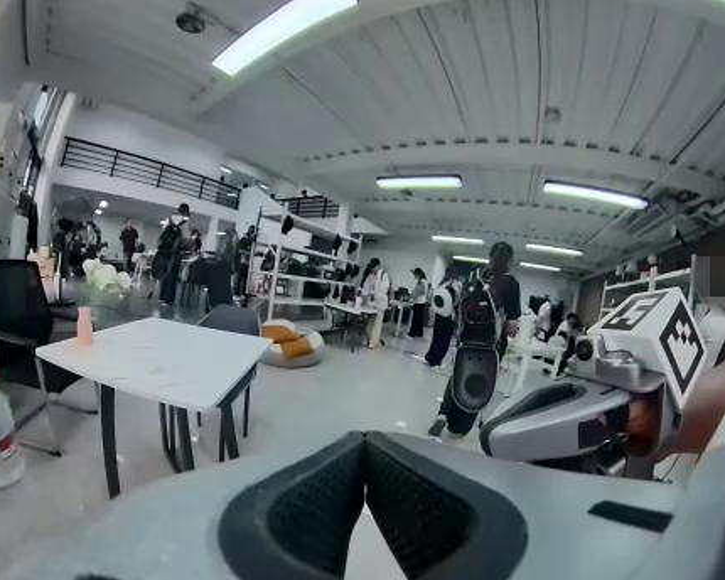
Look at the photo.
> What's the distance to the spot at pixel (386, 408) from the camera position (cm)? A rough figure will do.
I'd say 222 cm.
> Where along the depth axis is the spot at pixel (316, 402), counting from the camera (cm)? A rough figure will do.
The spot at pixel (316, 402) sits about 214 cm away.
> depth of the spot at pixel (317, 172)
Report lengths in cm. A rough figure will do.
Maybe 391 cm.
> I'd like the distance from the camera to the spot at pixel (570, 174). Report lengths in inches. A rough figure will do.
Around 102 in.
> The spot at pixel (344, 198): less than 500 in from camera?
Yes.
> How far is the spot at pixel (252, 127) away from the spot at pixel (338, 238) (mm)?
Approximately 2187 mm.
